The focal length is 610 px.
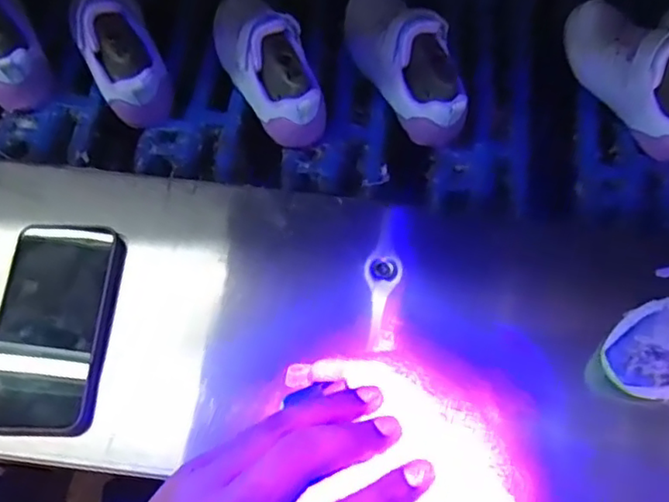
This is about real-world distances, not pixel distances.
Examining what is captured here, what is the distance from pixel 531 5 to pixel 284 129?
328 millimetres

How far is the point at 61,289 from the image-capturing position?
19.01 inches

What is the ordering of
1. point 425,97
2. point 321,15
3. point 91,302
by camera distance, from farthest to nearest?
point 321,15 > point 425,97 > point 91,302

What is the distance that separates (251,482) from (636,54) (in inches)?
20.48

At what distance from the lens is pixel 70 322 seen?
472 mm

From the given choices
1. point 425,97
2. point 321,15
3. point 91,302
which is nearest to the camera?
point 91,302

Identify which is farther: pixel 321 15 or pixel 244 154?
pixel 321 15

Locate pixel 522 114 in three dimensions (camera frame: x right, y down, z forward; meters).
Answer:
(0.189, -0.137, 0.604)

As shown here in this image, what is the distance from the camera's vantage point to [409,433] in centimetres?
49.9

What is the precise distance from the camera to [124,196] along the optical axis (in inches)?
20.84

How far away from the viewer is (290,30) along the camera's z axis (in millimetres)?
564

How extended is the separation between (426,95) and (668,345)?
293 millimetres

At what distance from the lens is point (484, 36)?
0.65 meters

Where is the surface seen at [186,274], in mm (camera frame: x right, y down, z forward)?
(-123, 20, 511)

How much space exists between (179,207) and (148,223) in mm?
29

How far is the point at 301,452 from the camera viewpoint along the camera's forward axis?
0.780 ft

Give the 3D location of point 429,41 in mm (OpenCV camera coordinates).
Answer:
(85, -187, 543)

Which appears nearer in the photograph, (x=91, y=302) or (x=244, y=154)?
(x=91, y=302)

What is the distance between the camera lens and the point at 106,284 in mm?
488

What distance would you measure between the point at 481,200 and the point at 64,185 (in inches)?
14.69

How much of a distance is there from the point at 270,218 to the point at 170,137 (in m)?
0.16

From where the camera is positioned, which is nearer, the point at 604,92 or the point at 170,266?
the point at 170,266

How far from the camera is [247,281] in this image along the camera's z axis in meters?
0.51
